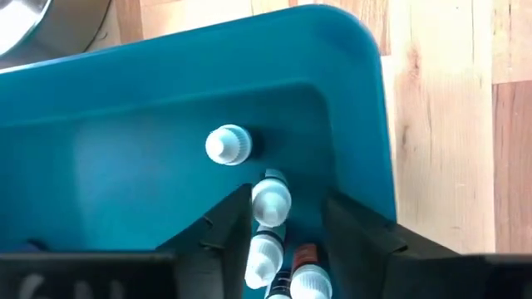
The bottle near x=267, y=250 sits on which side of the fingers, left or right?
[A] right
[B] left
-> [B] left
